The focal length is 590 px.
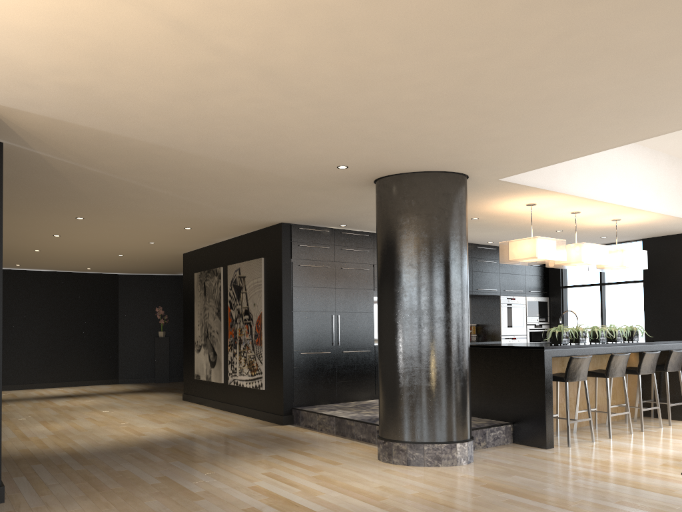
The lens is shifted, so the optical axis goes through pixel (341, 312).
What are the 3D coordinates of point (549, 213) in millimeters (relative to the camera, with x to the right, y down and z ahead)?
(2688, -1274, 7594)

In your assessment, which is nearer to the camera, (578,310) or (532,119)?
(532,119)

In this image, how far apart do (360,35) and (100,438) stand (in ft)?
19.3

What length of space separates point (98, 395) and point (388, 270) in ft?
28.5

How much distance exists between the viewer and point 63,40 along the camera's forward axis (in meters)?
2.95

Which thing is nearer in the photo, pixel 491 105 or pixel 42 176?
pixel 491 105

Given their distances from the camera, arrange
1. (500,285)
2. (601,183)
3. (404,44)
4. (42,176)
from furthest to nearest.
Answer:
(500,285) → (601,183) → (42,176) → (404,44)

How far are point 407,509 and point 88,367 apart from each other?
12.0 metres

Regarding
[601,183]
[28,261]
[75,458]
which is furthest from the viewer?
[28,261]

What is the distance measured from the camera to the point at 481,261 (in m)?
10.2

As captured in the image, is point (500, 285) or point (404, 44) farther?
point (500, 285)

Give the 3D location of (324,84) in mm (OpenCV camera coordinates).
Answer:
(-102, -1364, 3521)

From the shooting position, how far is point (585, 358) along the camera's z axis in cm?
635

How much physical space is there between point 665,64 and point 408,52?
1478 millimetres

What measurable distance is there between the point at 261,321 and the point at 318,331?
0.83 meters

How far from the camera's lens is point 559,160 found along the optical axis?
5.18m

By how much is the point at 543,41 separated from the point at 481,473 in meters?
3.52

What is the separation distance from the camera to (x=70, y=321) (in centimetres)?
1400

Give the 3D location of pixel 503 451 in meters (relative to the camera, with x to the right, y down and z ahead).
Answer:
(1.66, 1.43, 6.04)

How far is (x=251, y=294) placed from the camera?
28.3 ft

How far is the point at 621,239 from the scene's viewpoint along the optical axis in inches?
388

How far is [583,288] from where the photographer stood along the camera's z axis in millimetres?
10832

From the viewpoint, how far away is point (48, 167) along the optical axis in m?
5.21
